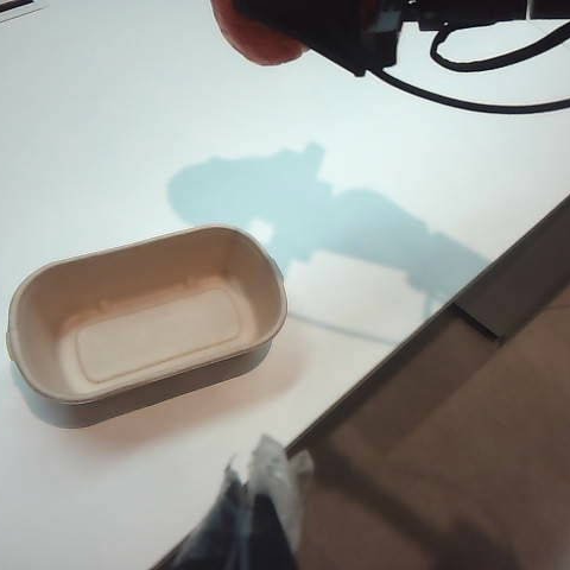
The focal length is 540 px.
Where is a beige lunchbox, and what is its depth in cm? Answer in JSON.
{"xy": [26, 303], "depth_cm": 38.2}
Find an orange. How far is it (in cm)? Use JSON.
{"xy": [258, 35], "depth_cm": 32.1}
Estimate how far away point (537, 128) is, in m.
0.623
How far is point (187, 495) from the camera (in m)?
0.371
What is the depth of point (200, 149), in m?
0.537
